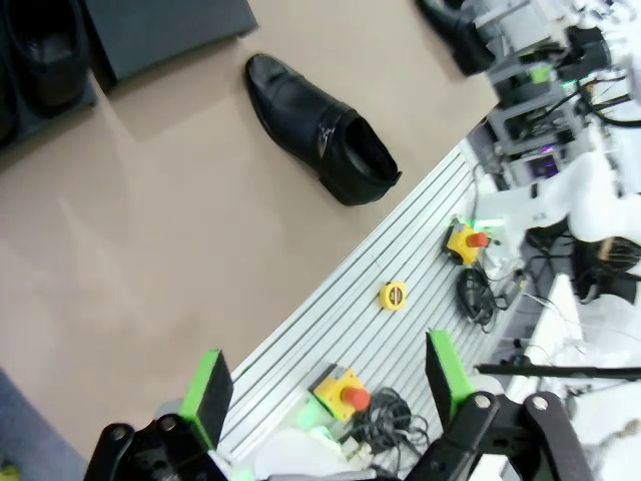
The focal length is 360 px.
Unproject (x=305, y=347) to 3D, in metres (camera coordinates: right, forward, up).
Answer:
(-0.031, 0.649, -0.185)

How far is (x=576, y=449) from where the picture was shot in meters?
0.066

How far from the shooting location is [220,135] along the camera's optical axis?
0.455 m

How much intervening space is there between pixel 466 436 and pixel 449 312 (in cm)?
85.5

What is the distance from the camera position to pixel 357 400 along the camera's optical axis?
1.895 ft

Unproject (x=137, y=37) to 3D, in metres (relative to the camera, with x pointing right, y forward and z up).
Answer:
(-0.212, 0.331, 0.239)

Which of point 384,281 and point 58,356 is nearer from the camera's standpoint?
point 58,356

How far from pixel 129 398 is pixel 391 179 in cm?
44.0

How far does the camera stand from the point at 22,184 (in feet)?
1.012

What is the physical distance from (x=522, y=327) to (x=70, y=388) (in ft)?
5.202

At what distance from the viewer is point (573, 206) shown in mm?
699

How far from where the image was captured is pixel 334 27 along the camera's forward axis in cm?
58.9

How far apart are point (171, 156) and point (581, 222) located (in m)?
0.813

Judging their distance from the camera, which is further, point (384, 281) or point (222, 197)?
point (384, 281)

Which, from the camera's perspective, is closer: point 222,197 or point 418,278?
point 222,197

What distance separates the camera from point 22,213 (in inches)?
12.11

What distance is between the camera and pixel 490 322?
3.111 feet
